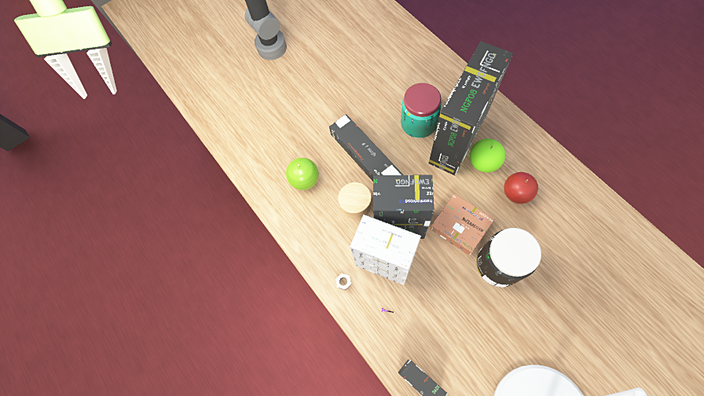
Input: Which one's nearer, the jar at (420, 110) or the box at (468, 106)? Answer in JSON.
Output: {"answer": "box"}
Input: am i right that the point at (254, 177) is further from camera than the point at (247, 371)
Answer in JSON.
Output: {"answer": false}
Input: How far is the jar at (420, 110) from the box at (468, 106)? [cm] Round it. Answer in JSON.
Output: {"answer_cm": 13}
Input: how far away is the point at (420, 99) from the camera in this shot
[cm] Round it. Answer in JSON.
Output: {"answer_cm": 81}
Input: Depth reading at the point at (148, 221)? [cm] Round it. Answer in JSON.
Output: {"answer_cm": 163}
Input: Which is nearer to the camera, would you say: the point at (78, 61) or the point at (622, 372)? Answer in JSON.
Output: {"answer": "point at (622, 372)"}
Input: The point at (444, 162) is how far from the camera? [cm] Round it. Answer in JSON.
Output: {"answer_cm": 82}
